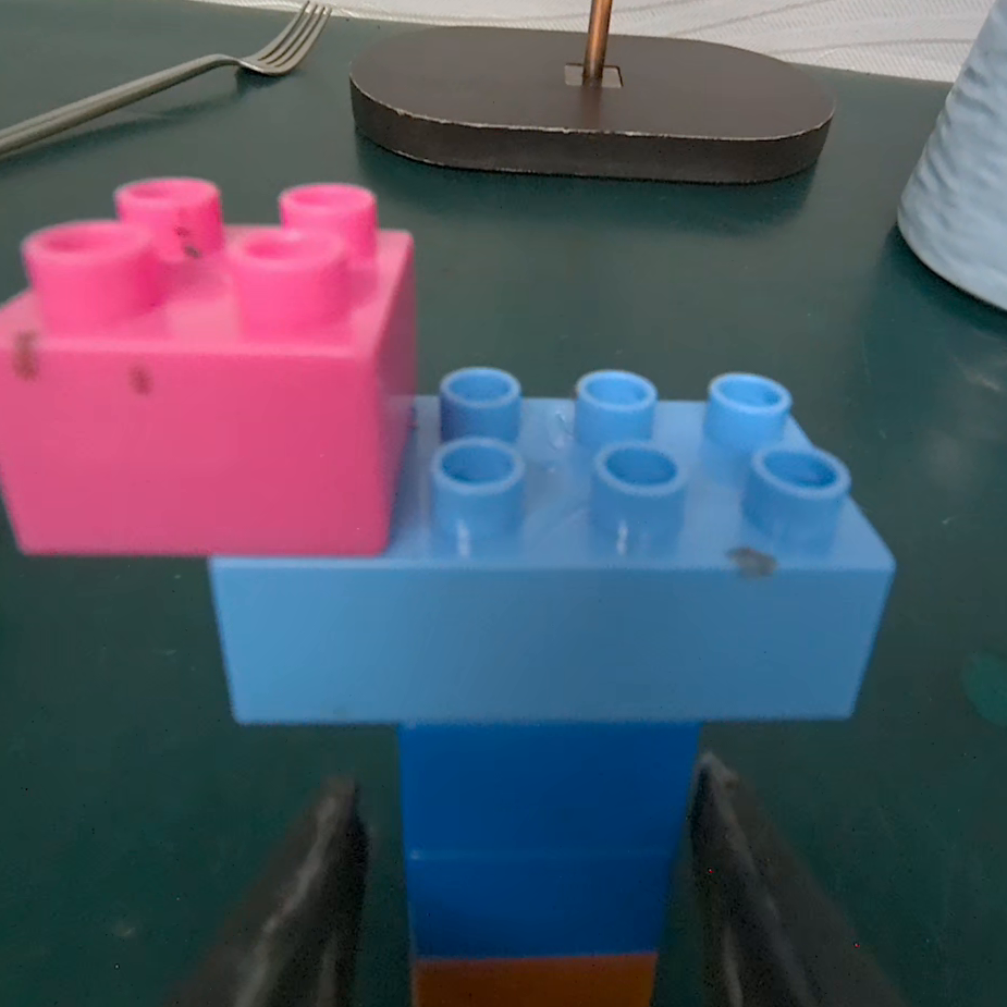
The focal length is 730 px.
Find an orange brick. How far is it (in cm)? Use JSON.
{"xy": [483, 1001], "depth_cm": 10.0}
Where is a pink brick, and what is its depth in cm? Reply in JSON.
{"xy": [193, 375], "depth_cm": 5.6}
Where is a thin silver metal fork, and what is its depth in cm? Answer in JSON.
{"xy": [272, 62], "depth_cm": 40.0}
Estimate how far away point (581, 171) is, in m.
0.32
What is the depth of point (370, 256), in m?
0.07
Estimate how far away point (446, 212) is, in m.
0.30
